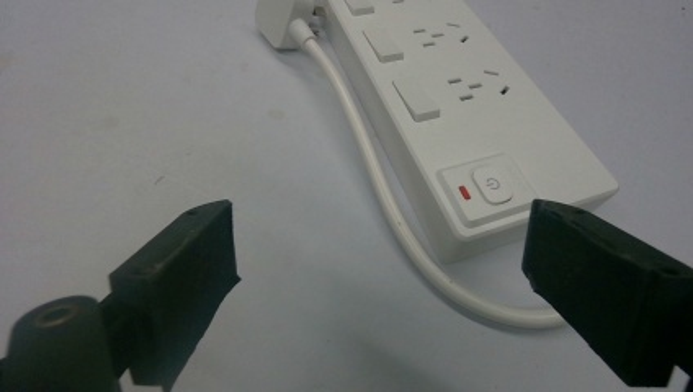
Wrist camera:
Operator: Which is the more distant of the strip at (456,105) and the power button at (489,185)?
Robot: The strip is deeper.
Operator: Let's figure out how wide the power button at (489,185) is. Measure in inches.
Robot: Probably around 0.5 in.
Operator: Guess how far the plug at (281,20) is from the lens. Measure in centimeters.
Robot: Looks like 21.1 cm.
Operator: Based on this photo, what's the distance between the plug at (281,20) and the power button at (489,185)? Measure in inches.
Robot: It's about 6.0 in.
